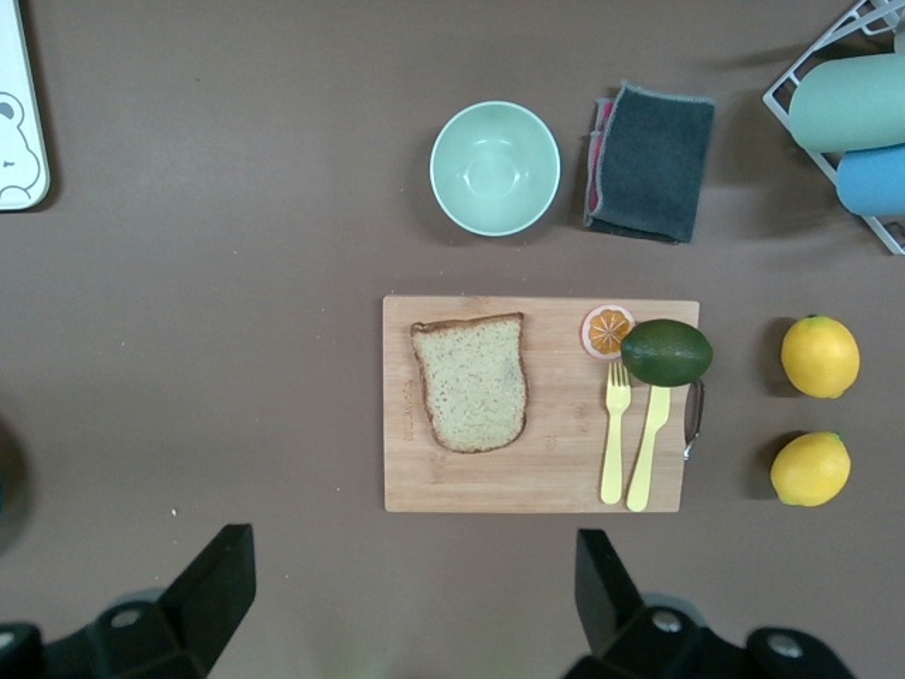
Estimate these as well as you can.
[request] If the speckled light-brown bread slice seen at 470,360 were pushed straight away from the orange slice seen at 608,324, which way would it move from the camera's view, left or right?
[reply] left
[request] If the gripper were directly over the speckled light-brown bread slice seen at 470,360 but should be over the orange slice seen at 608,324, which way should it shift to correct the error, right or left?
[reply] right
